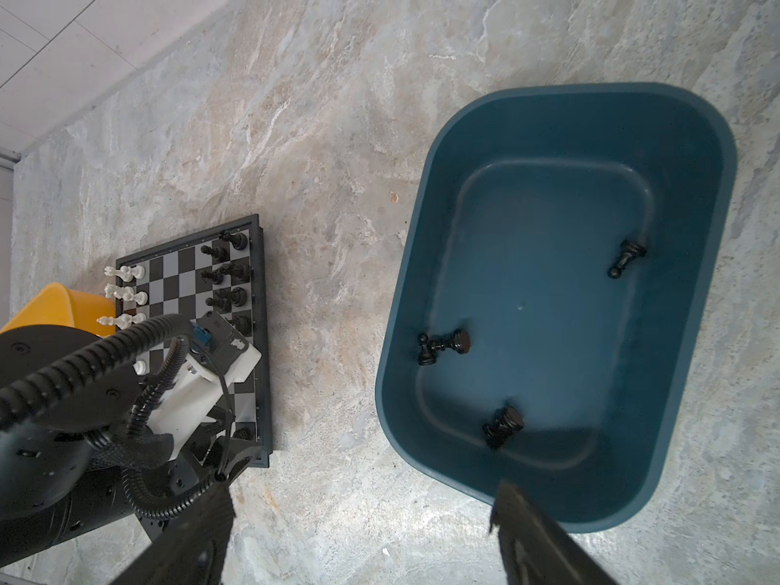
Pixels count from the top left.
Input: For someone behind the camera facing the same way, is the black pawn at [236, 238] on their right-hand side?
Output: no
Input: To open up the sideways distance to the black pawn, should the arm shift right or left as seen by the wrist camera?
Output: right
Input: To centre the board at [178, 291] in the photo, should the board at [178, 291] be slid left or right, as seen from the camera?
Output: right
